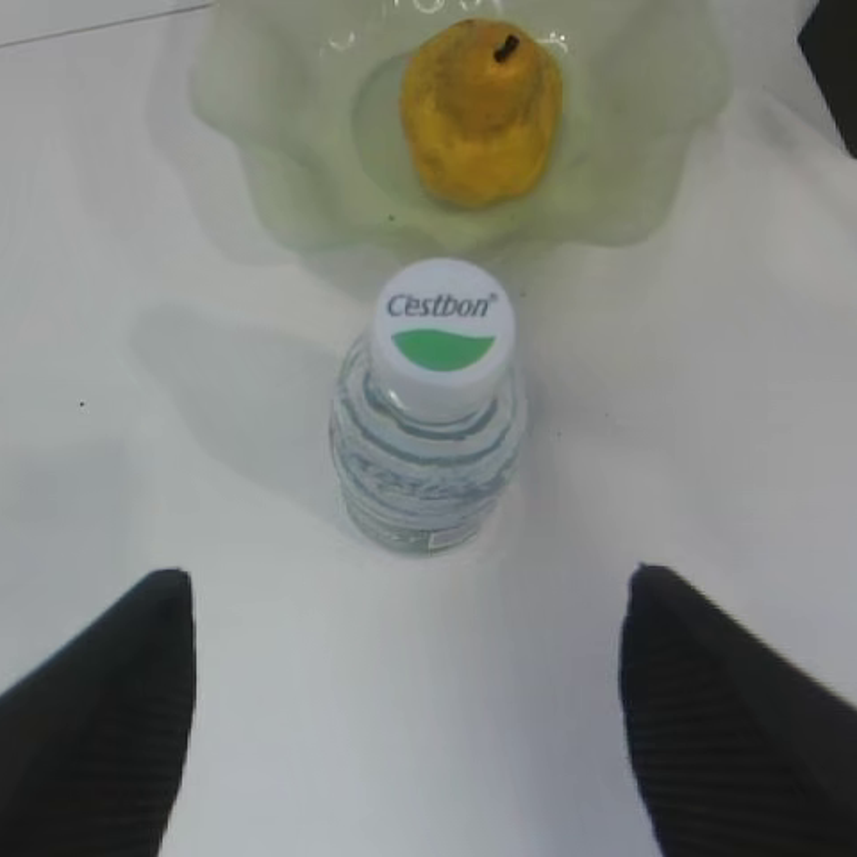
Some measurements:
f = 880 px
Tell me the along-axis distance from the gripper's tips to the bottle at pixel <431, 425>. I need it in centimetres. 9 centimetres
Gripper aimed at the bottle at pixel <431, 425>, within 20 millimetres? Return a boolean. true
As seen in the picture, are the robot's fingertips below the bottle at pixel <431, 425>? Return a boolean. true
